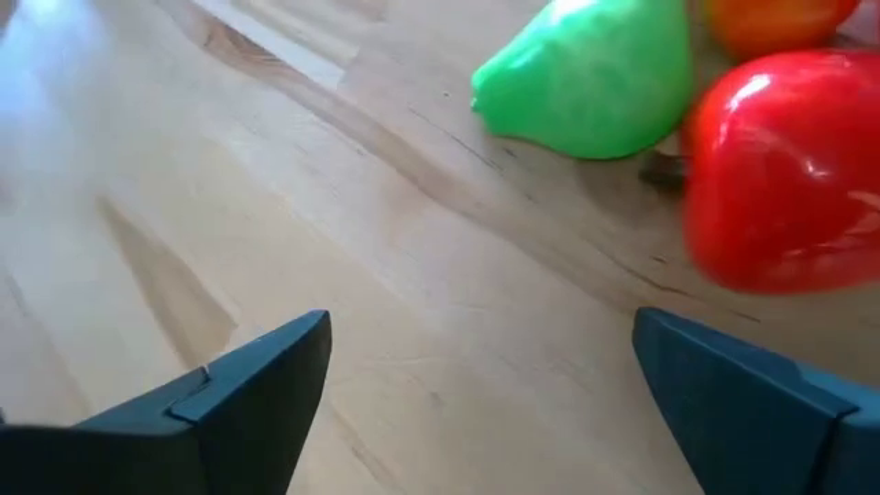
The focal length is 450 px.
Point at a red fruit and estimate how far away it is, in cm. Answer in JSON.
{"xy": [784, 186], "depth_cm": 8.5}
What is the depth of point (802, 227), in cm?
8.5
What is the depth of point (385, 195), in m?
0.151
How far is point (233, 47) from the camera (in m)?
0.194
